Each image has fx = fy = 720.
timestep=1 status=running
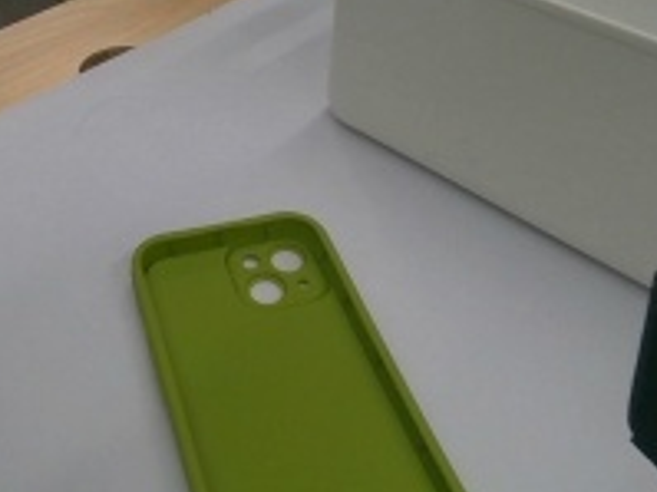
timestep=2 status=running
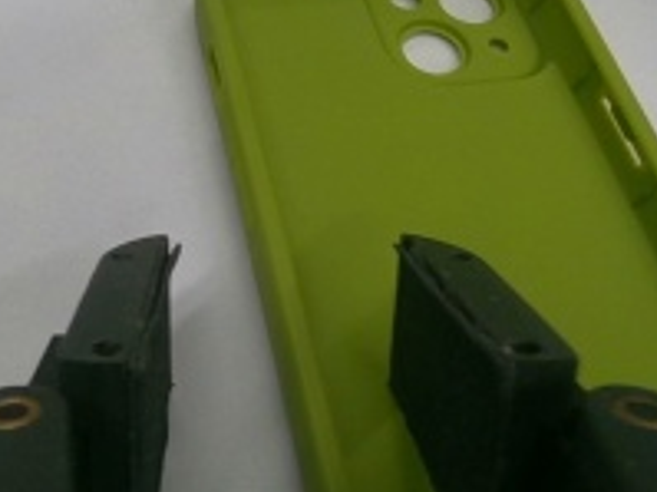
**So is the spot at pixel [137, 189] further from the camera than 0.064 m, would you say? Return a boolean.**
True

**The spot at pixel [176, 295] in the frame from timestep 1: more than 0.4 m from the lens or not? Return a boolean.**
False

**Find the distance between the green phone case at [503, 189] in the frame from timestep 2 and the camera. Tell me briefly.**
The green phone case at [503, 189] in the frame from timestep 2 sits about 0.139 m away.

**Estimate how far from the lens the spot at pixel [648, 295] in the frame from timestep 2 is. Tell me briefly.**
Estimated at 0.134 m.

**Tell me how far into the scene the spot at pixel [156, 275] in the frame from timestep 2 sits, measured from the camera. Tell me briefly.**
About 0.087 m from the camera.

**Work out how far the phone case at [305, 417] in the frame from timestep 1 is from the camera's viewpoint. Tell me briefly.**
The camera is 0.234 m from the phone case at [305, 417] in the frame from timestep 1.

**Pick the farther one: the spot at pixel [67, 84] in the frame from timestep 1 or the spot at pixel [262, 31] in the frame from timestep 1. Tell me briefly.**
The spot at pixel [262, 31] in the frame from timestep 1, by depth.

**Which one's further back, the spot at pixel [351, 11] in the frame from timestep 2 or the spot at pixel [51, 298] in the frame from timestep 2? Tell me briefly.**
The more distant is the spot at pixel [351, 11] in the frame from timestep 2.

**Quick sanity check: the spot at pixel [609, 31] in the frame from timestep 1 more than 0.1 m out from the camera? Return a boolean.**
True

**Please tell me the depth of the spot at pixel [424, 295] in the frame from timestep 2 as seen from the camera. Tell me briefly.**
Looks like 0.087 m.

